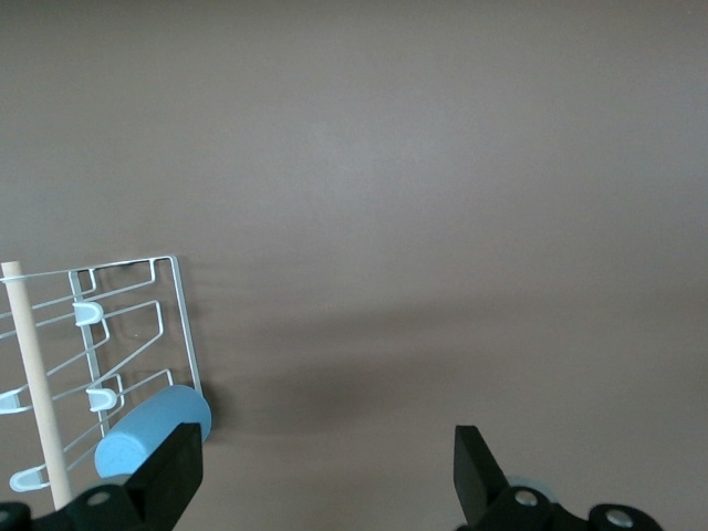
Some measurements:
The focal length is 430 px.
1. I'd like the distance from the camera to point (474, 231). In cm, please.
Looks like 51.2 cm.
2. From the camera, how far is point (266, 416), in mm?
Estimated at 544 mm.
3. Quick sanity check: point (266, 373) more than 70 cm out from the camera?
Nope.
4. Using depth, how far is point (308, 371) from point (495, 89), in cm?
Around 40.4 cm.
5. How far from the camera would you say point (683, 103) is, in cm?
The camera is 49.0 cm from point (683, 103).
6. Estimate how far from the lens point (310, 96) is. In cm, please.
Approximately 49.7 cm.
